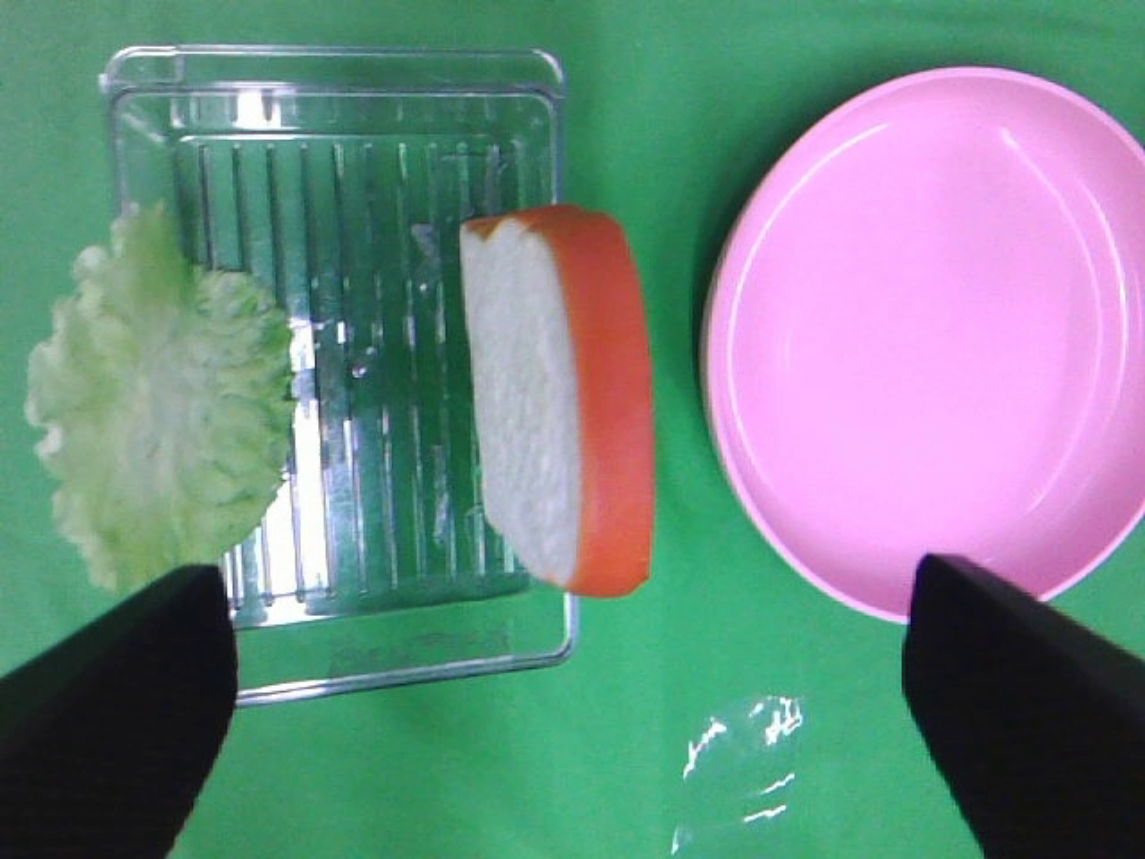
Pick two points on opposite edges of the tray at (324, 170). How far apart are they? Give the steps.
Real size ≈ 21.0 cm
Opposite edges: (330, 49), (348, 689)
Size in the image = √((348 − 330)² + (689 − 49)²) = 640 px
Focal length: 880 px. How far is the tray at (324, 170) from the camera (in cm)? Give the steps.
Distance = focal length × real size / size in the image = 880 × 21.0 / 640 = 28.9 cm
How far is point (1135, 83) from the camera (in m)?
0.370
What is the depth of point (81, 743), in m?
0.085
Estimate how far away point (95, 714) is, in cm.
8.8
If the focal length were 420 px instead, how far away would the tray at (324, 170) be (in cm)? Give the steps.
Distance = focal length × real size / size in the image = 420 × 21.0 / 640 = 13.8 cm
